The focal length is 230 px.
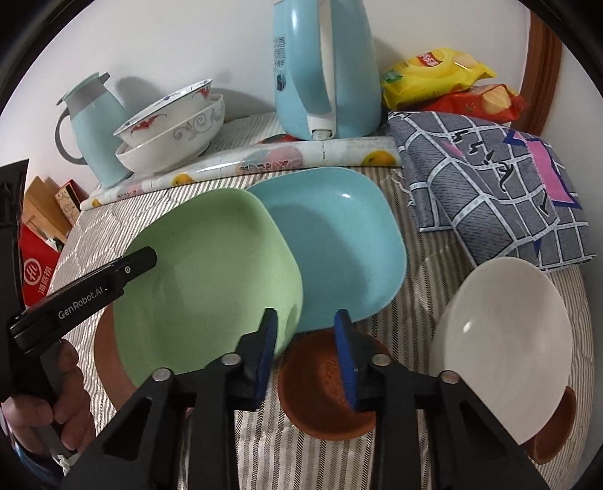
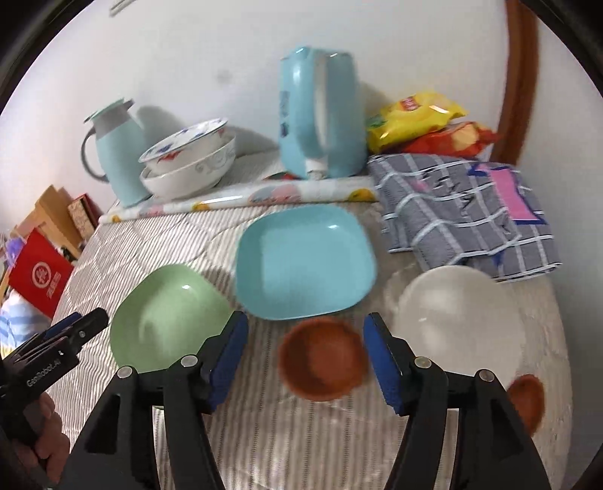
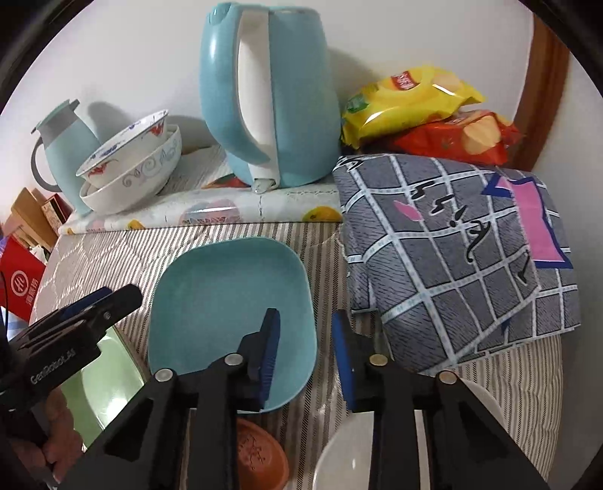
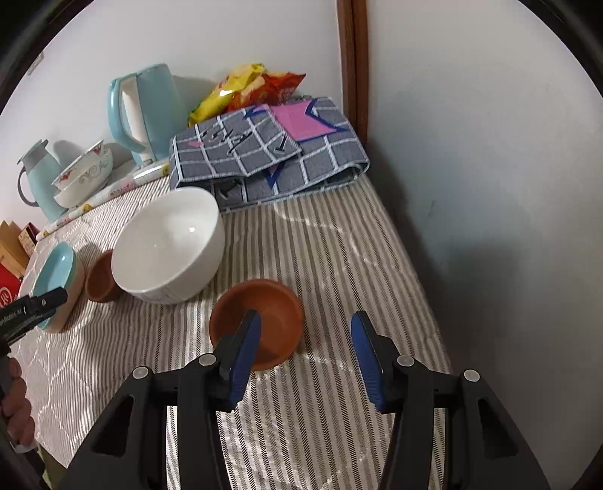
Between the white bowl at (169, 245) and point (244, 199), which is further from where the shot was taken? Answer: point (244, 199)
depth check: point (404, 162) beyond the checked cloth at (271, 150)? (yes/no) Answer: Yes.
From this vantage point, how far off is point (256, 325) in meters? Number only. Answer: 0.105
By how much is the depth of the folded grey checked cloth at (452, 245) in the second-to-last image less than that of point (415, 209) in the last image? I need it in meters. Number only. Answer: 0.234
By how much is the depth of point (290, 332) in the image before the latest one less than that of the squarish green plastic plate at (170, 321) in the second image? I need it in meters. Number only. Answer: 0.056
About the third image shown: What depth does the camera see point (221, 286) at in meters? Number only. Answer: 0.194
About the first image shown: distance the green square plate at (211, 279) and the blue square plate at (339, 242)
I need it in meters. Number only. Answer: 0.108
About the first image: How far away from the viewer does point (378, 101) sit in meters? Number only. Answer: 0.237
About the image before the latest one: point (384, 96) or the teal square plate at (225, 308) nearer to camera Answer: teal square plate at (225, 308)
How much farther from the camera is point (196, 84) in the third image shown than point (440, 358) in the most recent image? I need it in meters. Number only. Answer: 0.107
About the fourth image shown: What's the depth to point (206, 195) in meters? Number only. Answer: 0.203
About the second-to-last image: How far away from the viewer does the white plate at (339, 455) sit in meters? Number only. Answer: 0.090
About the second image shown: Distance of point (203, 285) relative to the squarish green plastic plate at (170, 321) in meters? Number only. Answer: 0.063
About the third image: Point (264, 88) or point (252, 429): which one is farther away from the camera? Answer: point (264, 88)
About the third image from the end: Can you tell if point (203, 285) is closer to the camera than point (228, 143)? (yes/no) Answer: Yes.
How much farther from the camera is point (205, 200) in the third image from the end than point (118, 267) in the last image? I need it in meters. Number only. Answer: 0.171
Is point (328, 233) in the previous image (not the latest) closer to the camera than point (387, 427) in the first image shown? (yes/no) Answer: No.
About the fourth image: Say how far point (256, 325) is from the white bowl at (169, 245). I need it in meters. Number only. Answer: 0.177
